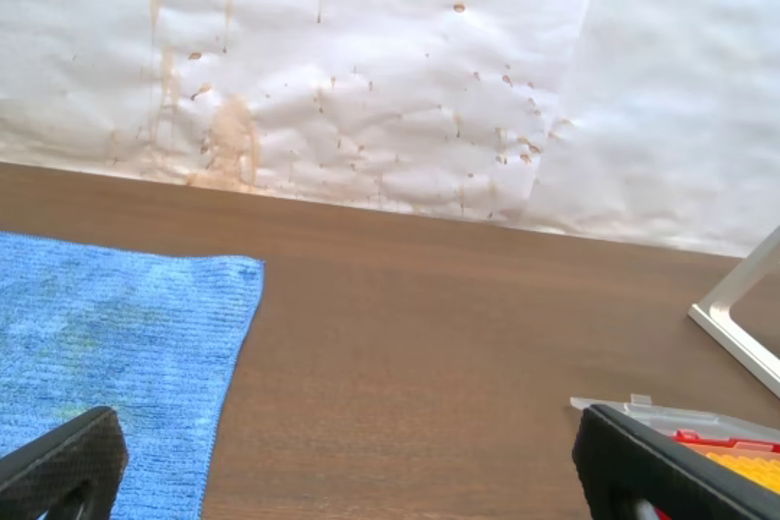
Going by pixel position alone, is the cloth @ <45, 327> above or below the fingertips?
Above
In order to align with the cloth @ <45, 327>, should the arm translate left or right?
Left
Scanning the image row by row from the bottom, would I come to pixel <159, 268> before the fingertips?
No
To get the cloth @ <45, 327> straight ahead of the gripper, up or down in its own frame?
Down
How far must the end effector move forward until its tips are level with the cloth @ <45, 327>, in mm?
Approximately 202 mm
